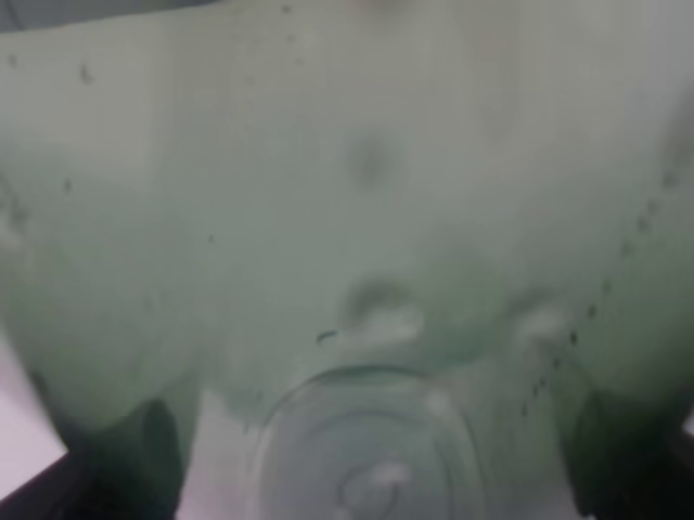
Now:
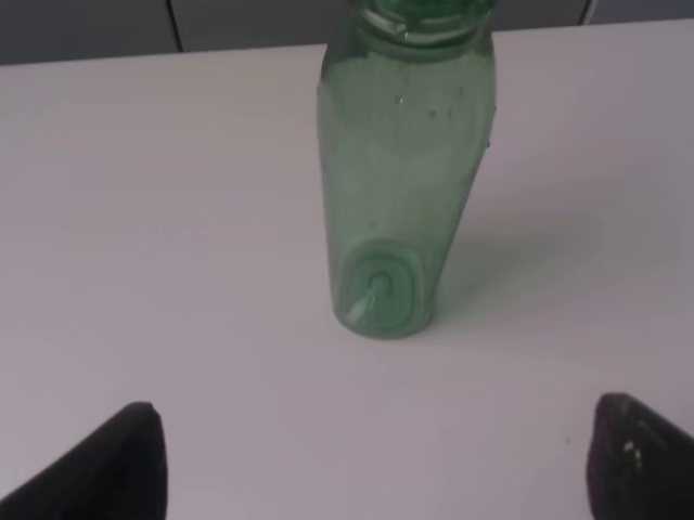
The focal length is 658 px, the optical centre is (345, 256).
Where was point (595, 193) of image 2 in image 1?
out of view
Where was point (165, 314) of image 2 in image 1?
out of view
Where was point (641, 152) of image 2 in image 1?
out of view
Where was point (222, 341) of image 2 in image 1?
out of view
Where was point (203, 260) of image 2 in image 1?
out of view
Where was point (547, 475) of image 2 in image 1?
out of view
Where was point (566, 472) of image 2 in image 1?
out of view
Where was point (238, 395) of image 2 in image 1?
out of view
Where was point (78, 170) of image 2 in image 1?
out of view
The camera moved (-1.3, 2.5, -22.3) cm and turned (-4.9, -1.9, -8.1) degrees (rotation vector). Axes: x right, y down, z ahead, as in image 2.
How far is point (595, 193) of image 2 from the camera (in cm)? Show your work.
Same point in image 1: out of view, so can't triangulate
Depth by eye ~ 42.3 cm
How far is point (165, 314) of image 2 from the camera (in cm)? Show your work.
Same point in image 1: out of view, so can't triangulate
Depth by eye ~ 36.8 cm
